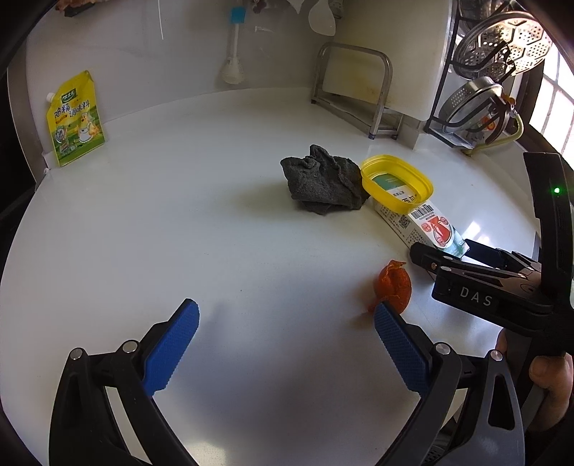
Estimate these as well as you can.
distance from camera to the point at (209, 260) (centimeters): 16
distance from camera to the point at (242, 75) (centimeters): 36
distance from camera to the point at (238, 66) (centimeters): 34
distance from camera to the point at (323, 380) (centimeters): 11
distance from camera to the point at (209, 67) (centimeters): 32
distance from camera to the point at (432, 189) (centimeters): 18
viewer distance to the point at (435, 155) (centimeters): 37
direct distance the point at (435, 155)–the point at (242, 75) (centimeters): 44
